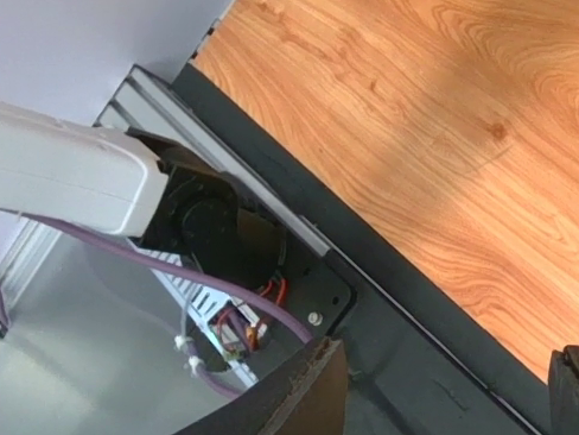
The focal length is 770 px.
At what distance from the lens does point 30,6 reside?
784 mm

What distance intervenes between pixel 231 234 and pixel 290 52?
0.228 m

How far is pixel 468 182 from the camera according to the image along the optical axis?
0.557 meters

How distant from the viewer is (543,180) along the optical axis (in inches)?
20.30

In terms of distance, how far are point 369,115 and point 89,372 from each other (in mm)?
362

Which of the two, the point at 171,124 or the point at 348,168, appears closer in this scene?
the point at 348,168

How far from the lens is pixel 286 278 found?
63.0cm

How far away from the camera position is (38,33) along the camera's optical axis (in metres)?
0.802

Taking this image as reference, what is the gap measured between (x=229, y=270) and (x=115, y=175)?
4.69 inches

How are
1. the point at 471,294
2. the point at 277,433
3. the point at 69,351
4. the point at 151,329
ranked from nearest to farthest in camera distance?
the point at 277,433 < the point at 471,294 < the point at 151,329 < the point at 69,351

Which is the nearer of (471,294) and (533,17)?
(471,294)

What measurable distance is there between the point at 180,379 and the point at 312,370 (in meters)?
0.575

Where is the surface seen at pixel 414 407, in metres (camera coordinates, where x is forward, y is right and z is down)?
(0.525, 0.088, 0.133)

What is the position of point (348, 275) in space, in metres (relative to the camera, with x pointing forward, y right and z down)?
(0.602, 0.047, 0.045)

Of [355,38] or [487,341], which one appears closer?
[487,341]

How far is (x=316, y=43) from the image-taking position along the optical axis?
70.6cm

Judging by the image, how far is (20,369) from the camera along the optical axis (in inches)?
32.69

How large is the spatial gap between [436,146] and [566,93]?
0.355ft

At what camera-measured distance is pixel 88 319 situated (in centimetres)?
78.6

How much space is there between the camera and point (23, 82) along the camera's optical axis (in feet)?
2.685

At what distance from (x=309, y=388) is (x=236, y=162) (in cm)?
61.6

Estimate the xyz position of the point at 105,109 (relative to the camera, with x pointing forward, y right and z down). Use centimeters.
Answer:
(87.7, -18.9, -11.2)

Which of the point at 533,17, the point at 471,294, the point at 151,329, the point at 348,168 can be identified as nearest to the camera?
the point at 471,294
